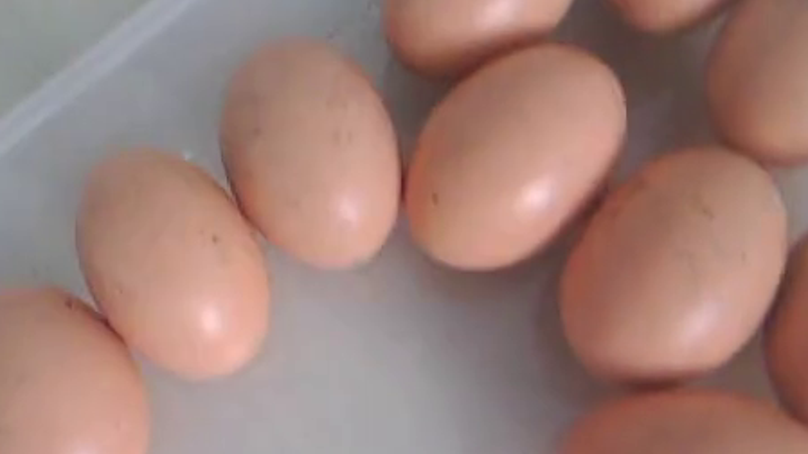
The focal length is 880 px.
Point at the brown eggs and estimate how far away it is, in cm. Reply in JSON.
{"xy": [513, 155], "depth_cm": 19.0}
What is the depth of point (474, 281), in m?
0.24
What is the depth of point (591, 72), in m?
0.20
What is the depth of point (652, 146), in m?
0.23
